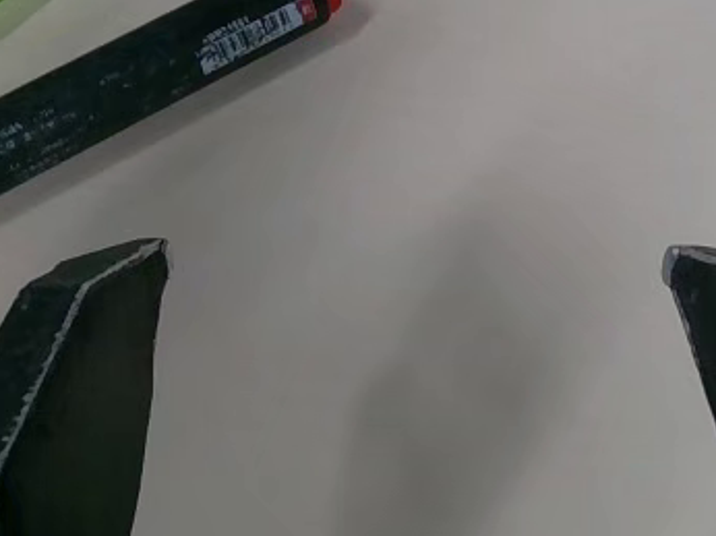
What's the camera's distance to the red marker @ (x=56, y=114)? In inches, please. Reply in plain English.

The red marker @ (x=56, y=114) appears at a camera distance of 7.0 in.

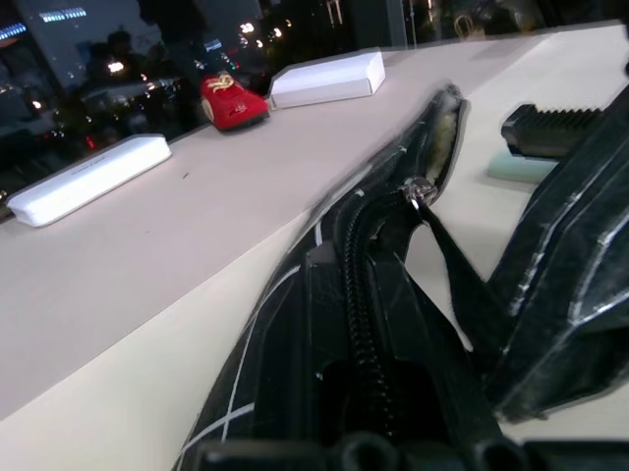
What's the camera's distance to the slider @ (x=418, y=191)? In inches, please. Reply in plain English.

The slider @ (x=418, y=191) appears at a camera distance of 4.1 in.

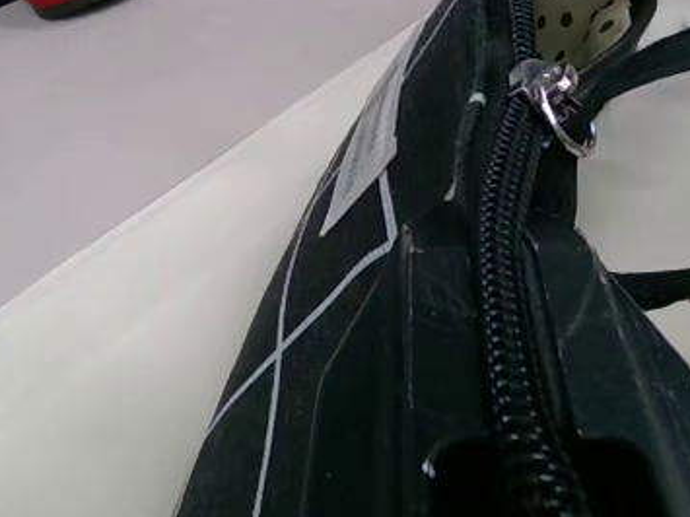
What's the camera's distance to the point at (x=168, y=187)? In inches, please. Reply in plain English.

The point at (x=168, y=187) appears at a camera distance of 11.8 in.

